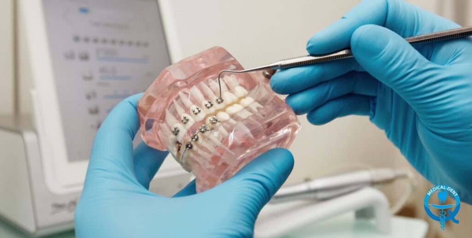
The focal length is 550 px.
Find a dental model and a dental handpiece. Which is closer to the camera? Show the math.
Dental model: at (214, 116), depth ≈ 23.2 cm
Dental handpiece: at (337, 184), depth ≈ 37.7 cm
Comparison: 23.2 < 37.7
Closer: dental model
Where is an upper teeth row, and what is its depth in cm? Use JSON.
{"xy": [209, 108], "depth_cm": 23.3}
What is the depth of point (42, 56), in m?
0.311
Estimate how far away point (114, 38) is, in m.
0.344
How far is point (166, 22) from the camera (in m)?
0.371
